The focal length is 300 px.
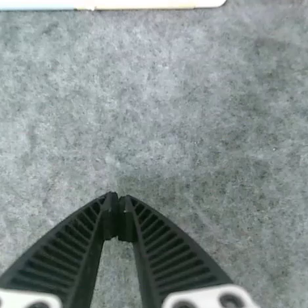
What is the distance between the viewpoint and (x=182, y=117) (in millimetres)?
160

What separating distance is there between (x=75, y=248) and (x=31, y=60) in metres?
0.114

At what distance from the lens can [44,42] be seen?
16.3 centimetres

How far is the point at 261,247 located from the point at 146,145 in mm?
79

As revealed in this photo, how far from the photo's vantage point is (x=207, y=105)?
0.162m

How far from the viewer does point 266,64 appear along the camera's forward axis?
0.167 meters

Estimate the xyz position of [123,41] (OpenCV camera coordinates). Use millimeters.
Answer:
(-17, -62, 164)

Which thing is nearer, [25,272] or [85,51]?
[25,272]

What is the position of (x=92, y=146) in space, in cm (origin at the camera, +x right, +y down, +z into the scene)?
(-3.3, -0.4, 15.6)

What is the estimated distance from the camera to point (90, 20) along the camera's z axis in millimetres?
165

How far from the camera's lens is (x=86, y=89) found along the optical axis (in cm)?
16.0

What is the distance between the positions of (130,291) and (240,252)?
0.194ft

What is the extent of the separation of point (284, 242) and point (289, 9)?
0.424ft

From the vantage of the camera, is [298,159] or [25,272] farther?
[298,159]

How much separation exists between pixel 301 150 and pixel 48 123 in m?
0.136

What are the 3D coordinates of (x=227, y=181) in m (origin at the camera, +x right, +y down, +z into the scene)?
(0.039, 0.015, 0.157)

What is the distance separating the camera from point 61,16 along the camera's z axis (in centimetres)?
16.5

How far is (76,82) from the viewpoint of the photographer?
0.160 m

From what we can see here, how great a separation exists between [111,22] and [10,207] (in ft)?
0.375

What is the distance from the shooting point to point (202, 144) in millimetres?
159
